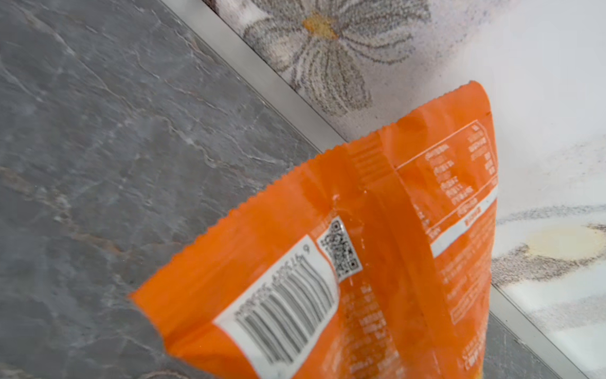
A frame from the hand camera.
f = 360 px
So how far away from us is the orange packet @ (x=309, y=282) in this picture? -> 8.1 cm
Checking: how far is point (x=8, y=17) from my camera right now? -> 15.0 cm
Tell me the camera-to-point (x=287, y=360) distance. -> 7.1 cm
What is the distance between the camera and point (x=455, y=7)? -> 16.3 cm
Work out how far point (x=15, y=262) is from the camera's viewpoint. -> 12.8 cm
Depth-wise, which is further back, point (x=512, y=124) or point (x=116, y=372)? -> point (x=512, y=124)
